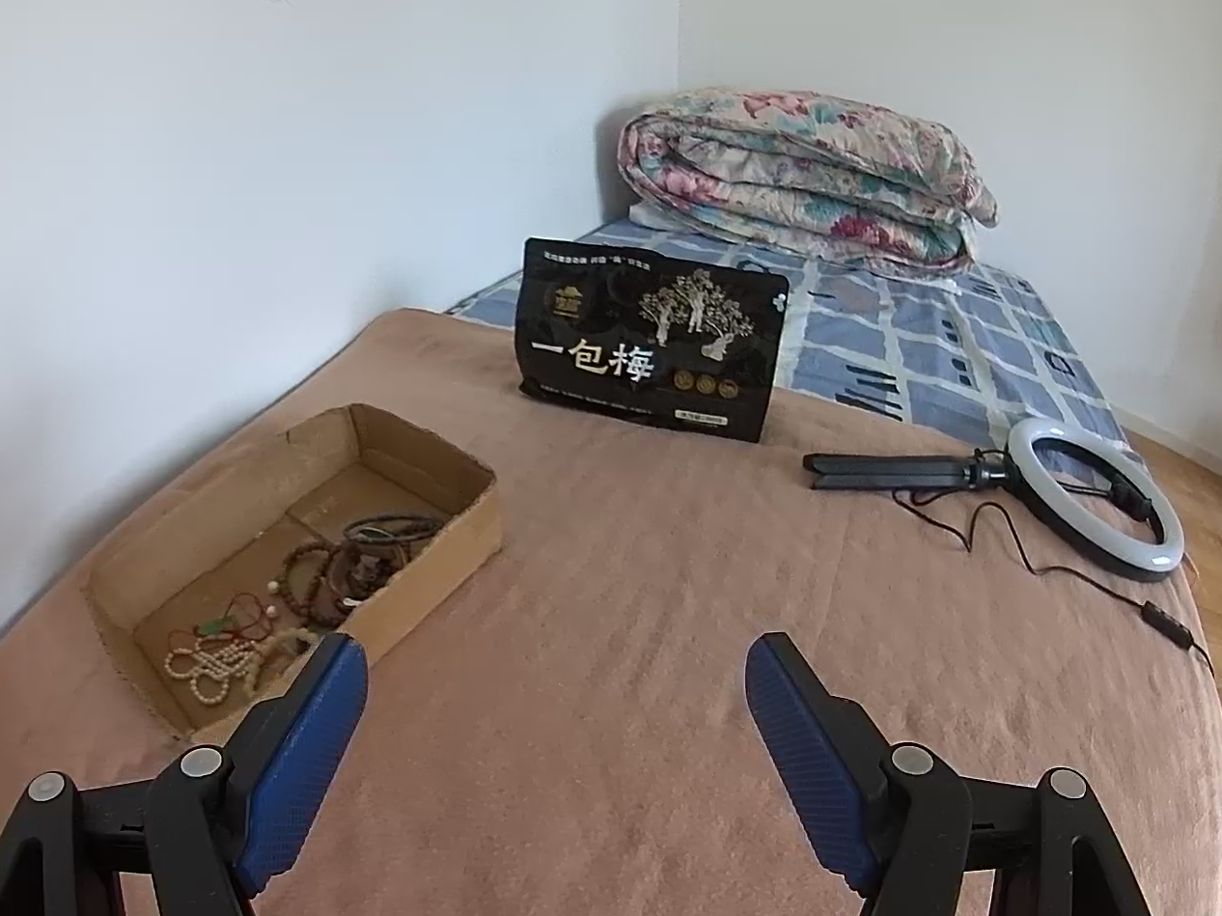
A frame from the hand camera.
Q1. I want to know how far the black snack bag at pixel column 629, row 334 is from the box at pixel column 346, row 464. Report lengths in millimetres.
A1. My estimate is 263 millimetres.

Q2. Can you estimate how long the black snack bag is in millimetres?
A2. Best guess, 230 millimetres.

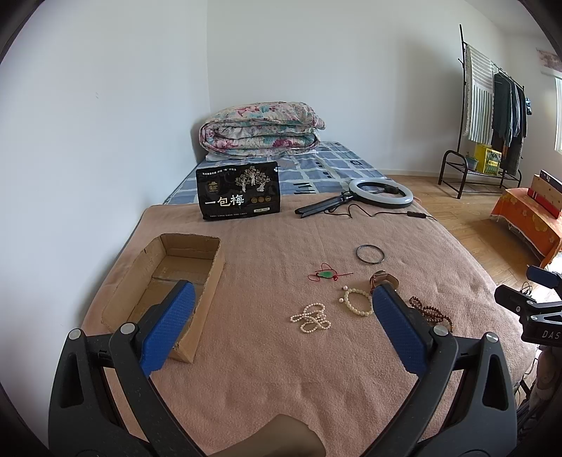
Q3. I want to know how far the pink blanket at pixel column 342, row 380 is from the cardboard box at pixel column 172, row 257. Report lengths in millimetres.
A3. My estimate is 429 millimetres.

